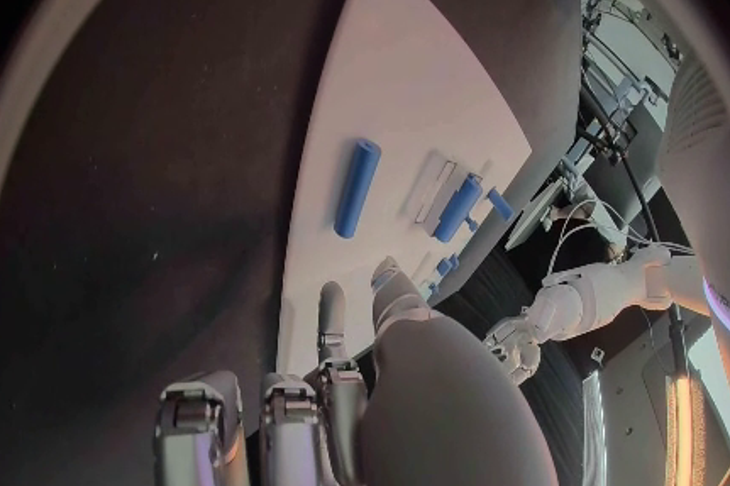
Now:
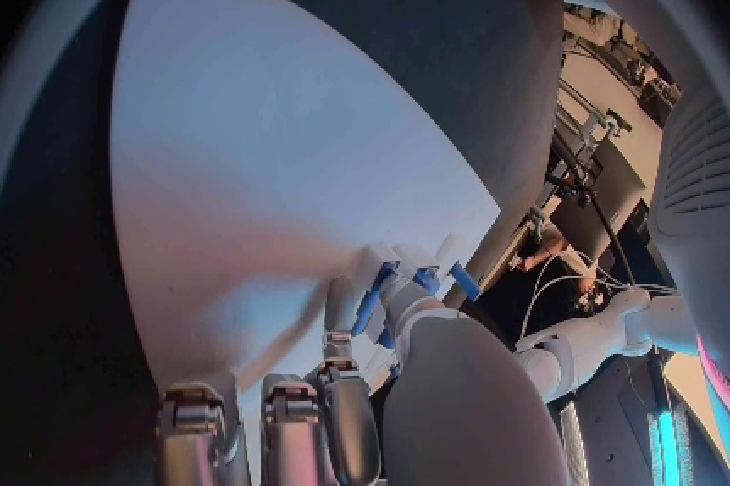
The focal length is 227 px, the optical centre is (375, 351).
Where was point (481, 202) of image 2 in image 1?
[515, 136]
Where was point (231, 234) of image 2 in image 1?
[370, 108]
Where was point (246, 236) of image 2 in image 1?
[376, 113]
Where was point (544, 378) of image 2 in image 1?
[567, 310]
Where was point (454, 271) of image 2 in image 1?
[492, 196]
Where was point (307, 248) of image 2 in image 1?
[403, 135]
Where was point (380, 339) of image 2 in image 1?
[435, 229]
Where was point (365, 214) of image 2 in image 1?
[437, 122]
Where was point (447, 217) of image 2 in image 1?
[488, 142]
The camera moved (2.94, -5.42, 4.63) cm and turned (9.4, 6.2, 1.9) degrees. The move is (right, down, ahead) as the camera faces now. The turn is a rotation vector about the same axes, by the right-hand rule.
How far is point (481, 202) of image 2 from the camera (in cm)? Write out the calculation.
In image 1: (515, 136)
Lens distortion: too large to triangulate
Depth ≈ 20.3 cm
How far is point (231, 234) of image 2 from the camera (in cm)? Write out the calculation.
In image 1: (370, 108)
Lens distortion: too large to triangulate
Depth ≈ 6.0 cm
